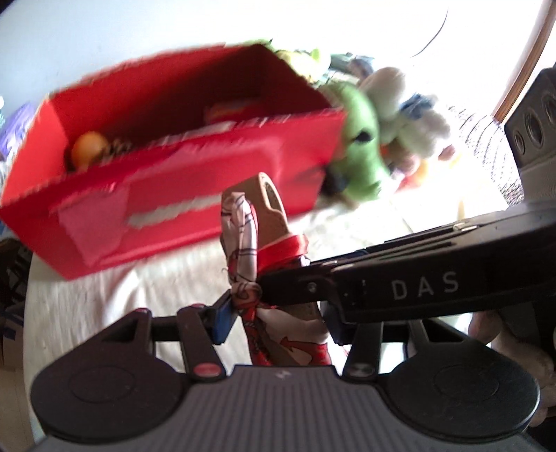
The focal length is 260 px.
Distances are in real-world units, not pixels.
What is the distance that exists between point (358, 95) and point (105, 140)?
12.41 inches

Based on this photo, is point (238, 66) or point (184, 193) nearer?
point (184, 193)

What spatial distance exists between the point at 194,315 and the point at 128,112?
31.4 cm

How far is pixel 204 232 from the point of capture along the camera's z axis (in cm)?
25.0

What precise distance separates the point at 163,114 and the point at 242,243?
0.915ft

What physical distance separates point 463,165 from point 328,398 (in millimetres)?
518

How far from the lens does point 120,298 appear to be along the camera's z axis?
0.215m

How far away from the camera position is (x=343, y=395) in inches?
1.96

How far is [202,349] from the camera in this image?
0.227 ft

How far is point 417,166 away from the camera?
27.7 cm

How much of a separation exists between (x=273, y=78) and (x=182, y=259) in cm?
23.7

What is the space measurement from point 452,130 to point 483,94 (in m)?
1.152

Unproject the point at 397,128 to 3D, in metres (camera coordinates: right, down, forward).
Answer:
(0.131, -0.109, 0.251)

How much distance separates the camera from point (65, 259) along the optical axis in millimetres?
185

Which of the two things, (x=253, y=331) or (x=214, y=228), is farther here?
(x=214, y=228)

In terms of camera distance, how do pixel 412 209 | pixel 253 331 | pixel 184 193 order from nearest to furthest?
pixel 253 331 → pixel 184 193 → pixel 412 209

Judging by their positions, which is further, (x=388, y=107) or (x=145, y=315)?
(x=388, y=107)

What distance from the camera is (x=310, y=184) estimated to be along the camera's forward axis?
0.257 m

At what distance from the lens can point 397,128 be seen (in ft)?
0.822

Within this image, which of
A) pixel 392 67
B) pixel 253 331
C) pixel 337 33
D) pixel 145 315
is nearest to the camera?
pixel 145 315

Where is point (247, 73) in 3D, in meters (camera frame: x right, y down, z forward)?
(-0.043, -0.208, 0.310)

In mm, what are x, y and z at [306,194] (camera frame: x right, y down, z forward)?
(30, -33, 269)

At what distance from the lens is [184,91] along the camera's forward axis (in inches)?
11.64
